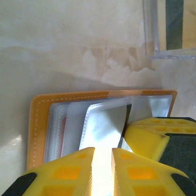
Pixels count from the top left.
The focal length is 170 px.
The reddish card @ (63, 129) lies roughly 3 centimeters from the fingertips.
